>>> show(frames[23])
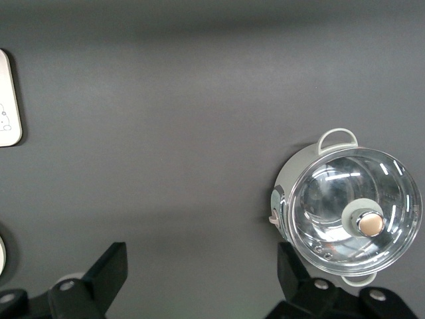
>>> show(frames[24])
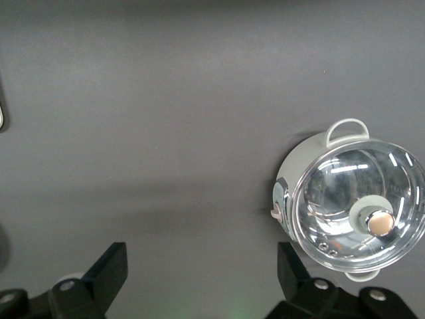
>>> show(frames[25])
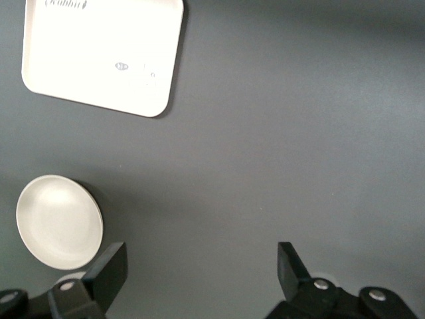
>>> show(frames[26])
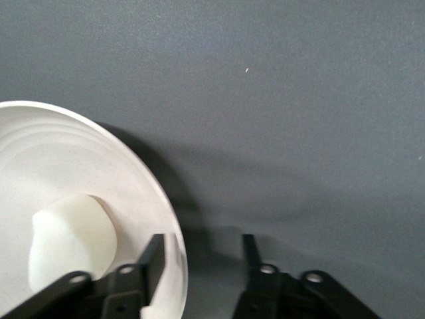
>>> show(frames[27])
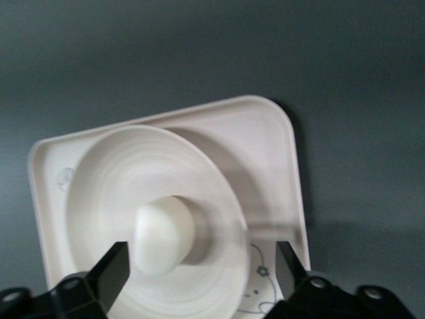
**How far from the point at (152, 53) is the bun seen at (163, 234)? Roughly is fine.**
17 centimetres

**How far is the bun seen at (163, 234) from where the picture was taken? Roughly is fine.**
21 centimetres

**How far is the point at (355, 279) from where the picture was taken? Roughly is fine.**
20 centimetres

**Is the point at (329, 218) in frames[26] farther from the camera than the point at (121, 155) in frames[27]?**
no

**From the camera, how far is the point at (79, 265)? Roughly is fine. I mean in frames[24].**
62 centimetres

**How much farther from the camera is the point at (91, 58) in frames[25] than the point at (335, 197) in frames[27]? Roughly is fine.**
28 centimetres

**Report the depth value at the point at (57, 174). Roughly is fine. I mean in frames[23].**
61 centimetres

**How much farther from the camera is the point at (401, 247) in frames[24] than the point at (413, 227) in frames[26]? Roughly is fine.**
30 centimetres

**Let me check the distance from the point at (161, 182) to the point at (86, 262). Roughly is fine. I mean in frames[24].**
28 centimetres

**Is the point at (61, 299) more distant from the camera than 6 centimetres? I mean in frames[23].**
yes

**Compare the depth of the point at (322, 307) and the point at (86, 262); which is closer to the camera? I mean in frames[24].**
the point at (322, 307)

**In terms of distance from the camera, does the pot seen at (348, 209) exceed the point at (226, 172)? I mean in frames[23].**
no

